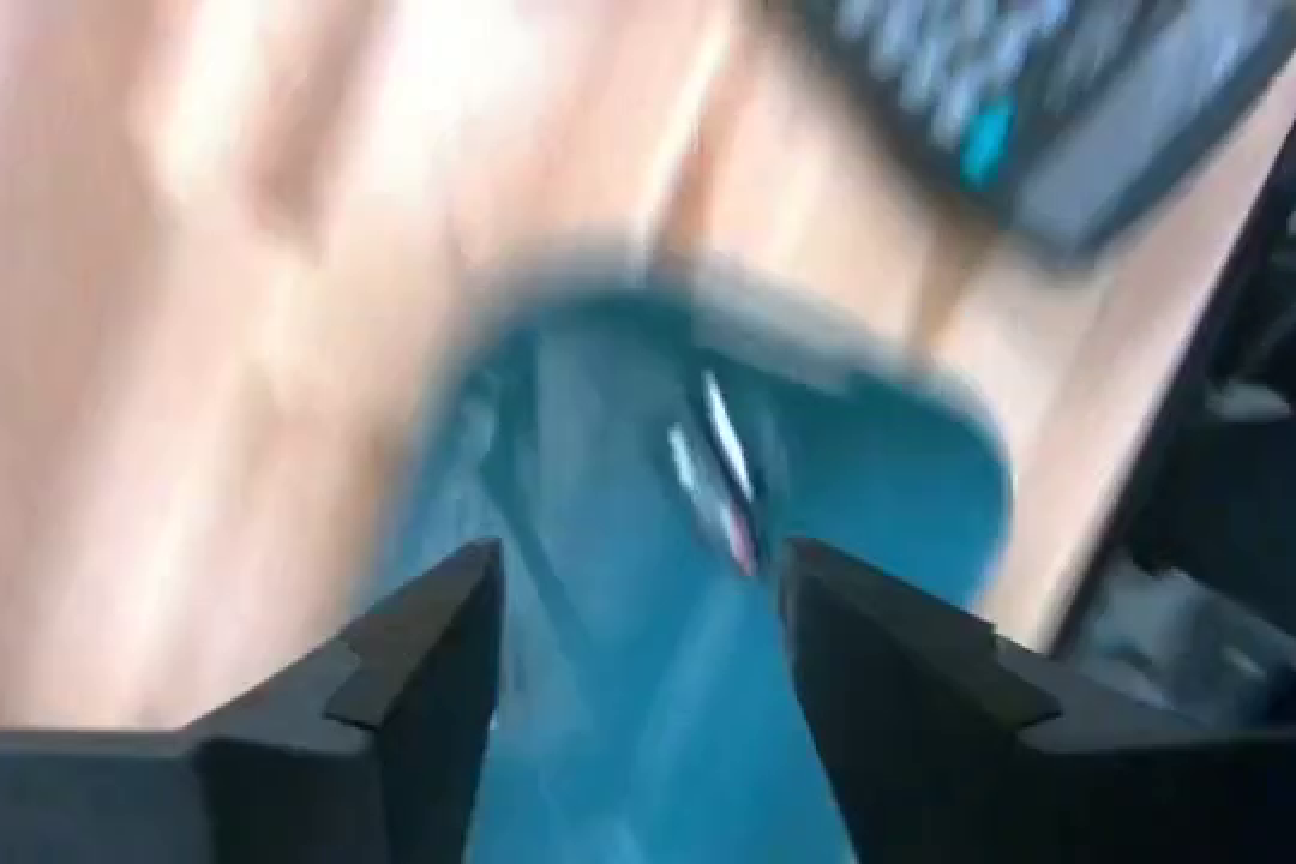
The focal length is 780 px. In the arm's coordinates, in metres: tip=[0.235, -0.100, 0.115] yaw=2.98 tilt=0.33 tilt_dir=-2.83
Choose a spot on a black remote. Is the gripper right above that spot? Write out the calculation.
Black remote: pixel (1052, 104)
Where the gripper would land: (488, 417)
Error right in the image ~ 0.166 m
Error up in the image ~ 0.092 m
Image right, in the arm's axes = (cos(yaw), sin(yaw)) = (cos(2.98), sin(2.98)) = (-0.987, 0.161)
Image up, in the arm's axes = (-sin(yaw), cos(yaw)) = (-0.161, -0.987)
Move = error right * image right + error up * image up = 0.166 * (-0.987, 0.161) + 0.092 * (-0.161, -0.987) = (-0.179, -0.064) m
New position = tip + move = (0.235, -0.100) + (-0.179, -0.064) = (0.056, -0.164) m
Length of the move = sqrt((-0.179)**2 + (-0.064)**2) = 0.190 m
Lined up (within 0.02 m)? 0.190 >= 0.02, so no
